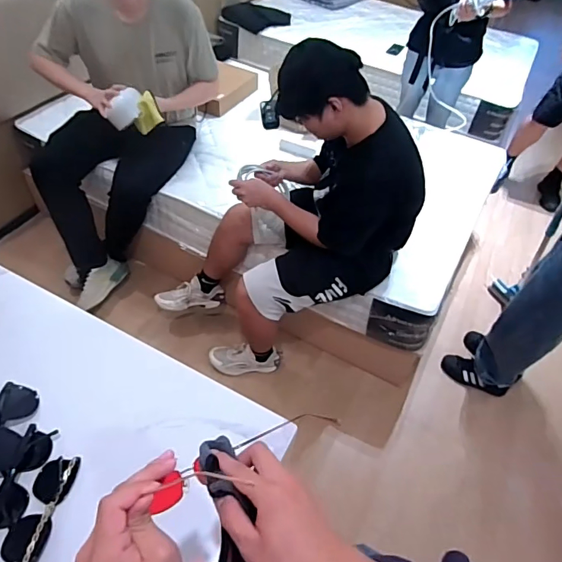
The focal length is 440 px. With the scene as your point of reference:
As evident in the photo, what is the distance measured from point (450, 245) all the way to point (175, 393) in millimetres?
1257

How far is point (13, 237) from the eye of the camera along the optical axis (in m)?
2.132

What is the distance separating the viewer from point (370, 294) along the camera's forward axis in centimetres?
149.1

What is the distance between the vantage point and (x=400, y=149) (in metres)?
1.224

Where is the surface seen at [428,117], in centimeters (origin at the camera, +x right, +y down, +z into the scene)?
(81.0, -89.7, 236.9)

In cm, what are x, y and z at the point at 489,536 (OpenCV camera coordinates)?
(68.8, 83.8, 145.7)

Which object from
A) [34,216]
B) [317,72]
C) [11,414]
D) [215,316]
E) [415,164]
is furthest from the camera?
[34,216]

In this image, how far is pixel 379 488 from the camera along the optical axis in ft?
4.943

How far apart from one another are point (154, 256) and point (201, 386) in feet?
4.570

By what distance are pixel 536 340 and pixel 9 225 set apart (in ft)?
7.596

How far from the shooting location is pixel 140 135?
1.663 meters

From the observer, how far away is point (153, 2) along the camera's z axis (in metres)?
1.531

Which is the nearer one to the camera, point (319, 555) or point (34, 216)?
point (319, 555)

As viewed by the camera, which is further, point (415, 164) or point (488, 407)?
point (488, 407)

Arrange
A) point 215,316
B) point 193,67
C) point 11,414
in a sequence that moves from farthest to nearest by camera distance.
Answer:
point 215,316
point 193,67
point 11,414

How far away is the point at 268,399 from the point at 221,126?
124.8cm

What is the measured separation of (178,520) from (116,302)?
4.909 ft

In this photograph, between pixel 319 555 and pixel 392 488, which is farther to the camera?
pixel 392 488

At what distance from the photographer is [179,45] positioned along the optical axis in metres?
1.623

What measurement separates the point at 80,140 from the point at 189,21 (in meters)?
0.654

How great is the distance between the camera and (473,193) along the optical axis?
1.843m

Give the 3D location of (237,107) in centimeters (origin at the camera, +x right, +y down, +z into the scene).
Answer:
(-21.0, -84.7, 212.5)

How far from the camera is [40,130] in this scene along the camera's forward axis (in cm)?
198.2
